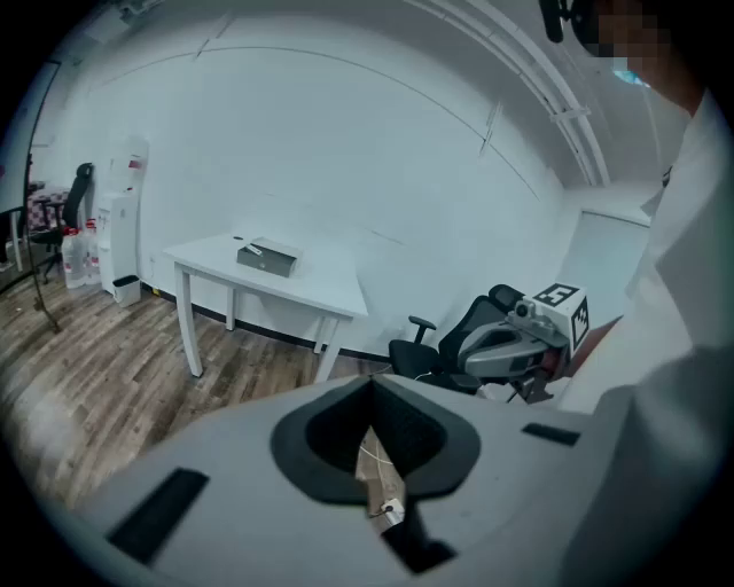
Is the camera closer to the spot at pixel (362,342) than to the spot at pixel (270,368)?
=> No.
Estimate depth: the spot at pixel (362,245). Report lengths in cm.
=> 111.8
Who is nearer to the camera, the spot at pixel (499,195) or the spot at pixel (518,345)?
=> spot at pixel (518,345)
Q: distance between the spot at pixel (362,245) and the spot at pixel (499,195) (cm)?
=> 118.7
distance from camera to the spot at pixel (427,210) (cm)?
=> 108.2
Work out how far the spot at pixel (442,268) is from the camera's viewpoint. Report lengths in cm.
=> 127.0
